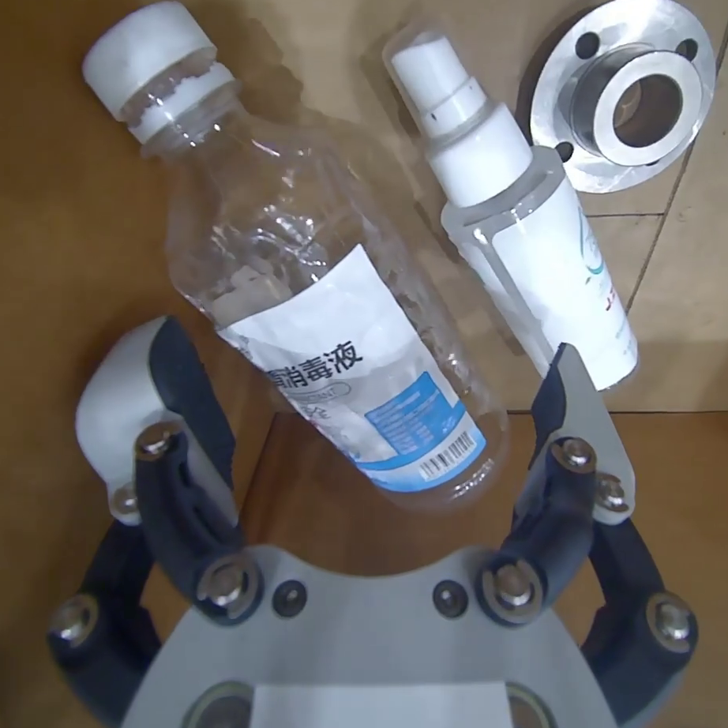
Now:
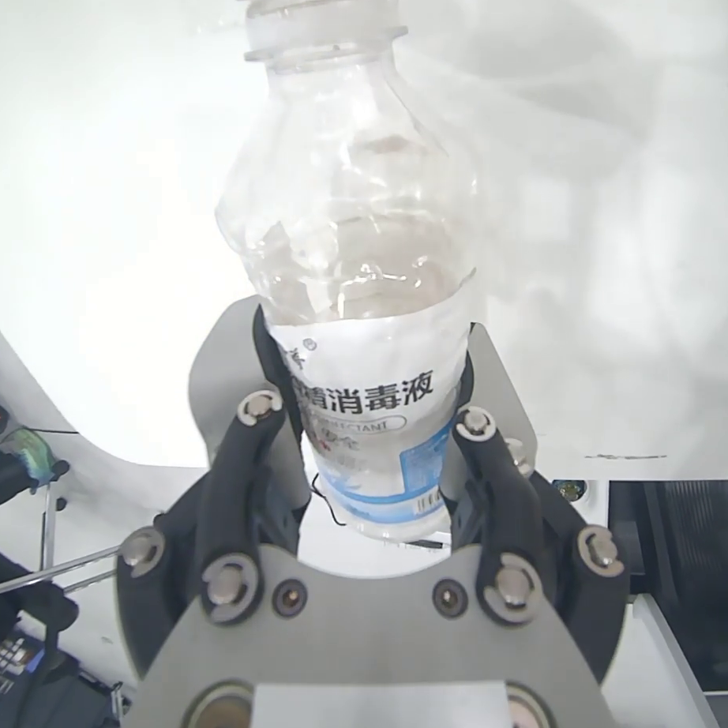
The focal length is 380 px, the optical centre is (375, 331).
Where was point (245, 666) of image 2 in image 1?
on the gripper
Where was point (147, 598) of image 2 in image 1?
on the gripper
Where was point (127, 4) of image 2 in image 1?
out of view
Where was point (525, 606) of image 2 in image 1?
on the gripper
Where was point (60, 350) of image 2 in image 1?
out of view
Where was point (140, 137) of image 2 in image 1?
out of view
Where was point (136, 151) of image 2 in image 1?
out of view
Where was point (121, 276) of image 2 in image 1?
out of view
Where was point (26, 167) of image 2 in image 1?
out of view
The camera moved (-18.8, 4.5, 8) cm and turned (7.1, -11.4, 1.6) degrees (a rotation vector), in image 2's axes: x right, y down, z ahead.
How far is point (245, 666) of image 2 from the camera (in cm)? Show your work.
Same point in image 1: it moves with the camera, so can't triangulate
Estimated depth ≈ 5.0 cm
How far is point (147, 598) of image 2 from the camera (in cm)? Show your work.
Same point in image 1: it moves with the camera, so can't triangulate
Estimated depth ≈ 6.1 cm
